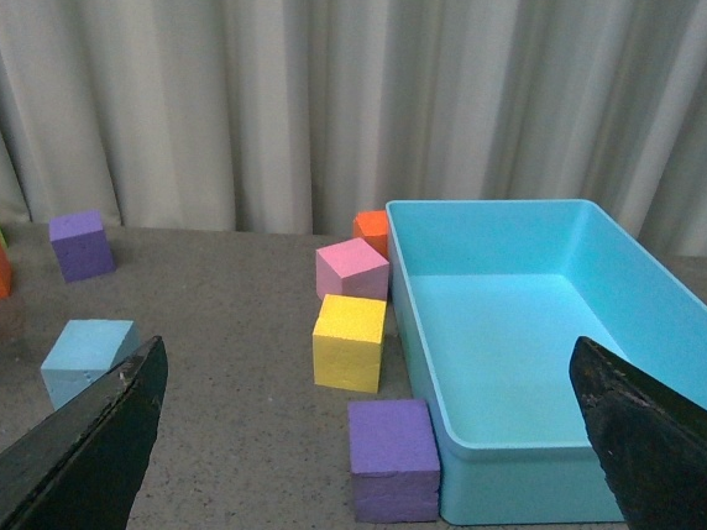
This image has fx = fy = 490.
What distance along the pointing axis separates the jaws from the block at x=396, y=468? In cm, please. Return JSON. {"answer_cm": 12.7}
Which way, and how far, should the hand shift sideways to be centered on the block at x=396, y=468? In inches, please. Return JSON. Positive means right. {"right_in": 1.7}
